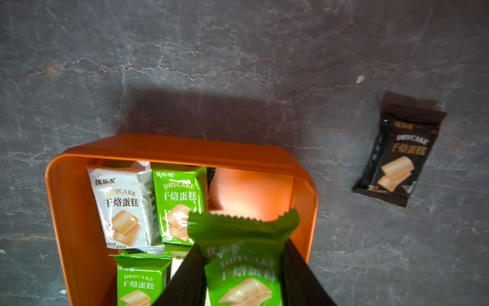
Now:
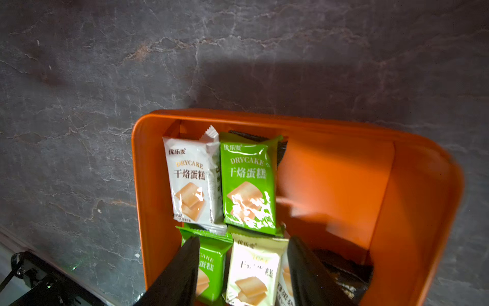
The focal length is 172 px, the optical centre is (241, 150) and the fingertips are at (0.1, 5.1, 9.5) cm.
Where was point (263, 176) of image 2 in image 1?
[194, 198]
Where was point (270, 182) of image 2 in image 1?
[201, 203]
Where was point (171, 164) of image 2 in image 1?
[99, 194]
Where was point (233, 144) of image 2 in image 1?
[165, 172]
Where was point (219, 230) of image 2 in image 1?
[158, 249]
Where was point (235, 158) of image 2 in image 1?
[168, 184]
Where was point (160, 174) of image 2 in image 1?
[85, 205]
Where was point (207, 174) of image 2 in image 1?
[141, 200]
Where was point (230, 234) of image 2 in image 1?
[169, 252]
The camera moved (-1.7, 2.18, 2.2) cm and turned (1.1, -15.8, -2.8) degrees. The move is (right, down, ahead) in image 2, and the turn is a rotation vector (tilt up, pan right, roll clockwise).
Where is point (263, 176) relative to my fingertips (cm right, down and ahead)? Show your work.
In image 1: (194, 198)
Lens distortion: small
With the camera's turn undone = (194, 198) rotated by (-1.1, 15.8, 2.8) degrees = (240, 199)
Parallax in x = 240 - 263 = -23 px
Pixels from centre = 240 - 241 = -1 px
Depth = (focal length × move right - pixels from centre × move ahead) / parallax = (172 × (-1.7) - (-1) × 2.2) / (-23) = (-292.4 - (-2.2)) / (-23) = -290.2 / (-23) = 12.6 cm
Right of the camera = (x - centre x) × depth / focal length = (263 - 241) × 12.6 / 172 = 1.6 cm
Down from the camera = (y - centre y) × depth / focal length = (176 - 150) × 12.6 / 172 = 1.9 cm
From the fingertips = (right, down, depth) - fingertips = (1.6, 1.9, 12.6) - (0.1, 5.1, 9.5) = (1.5, -3.2, 3.1) cm
Would the fingertips close on that exact spot? no
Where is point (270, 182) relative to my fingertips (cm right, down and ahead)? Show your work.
In image 1: (201, 203)
Lens distortion: small
With the camera's turn undone = (201, 203) rotated by (-1.1, 15.8, 2.8) degrees = (246, 204)
Parallax in x = 246 - 270 = -24 px
Pixels from centre = 246 - 241 = 5 px
Depth = (focal length × move right - pixels from centre × move ahead) / parallax = (172 × (-1.7) - 5 × 2.2) / (-24) = (-292.4 - 11) / (-24) = -303.4 / (-24) = 12.6 cm
Right of the camera = (x - centre x) × depth / focal length = (270 - 241) × 12.6 / 172 = 2.1 cm
Down from the camera = (y - centre y) × depth / focal length = (182 - 150) × 12.6 / 172 = 2.3 cm
From the fingertips = (right, down, depth) - fingertips = (2.1, 2.3, 12.6) - (0.1, 5.1, 9.5) = (2.0, -2.8, 3.1) cm
Would the fingertips close on that exact spot? no
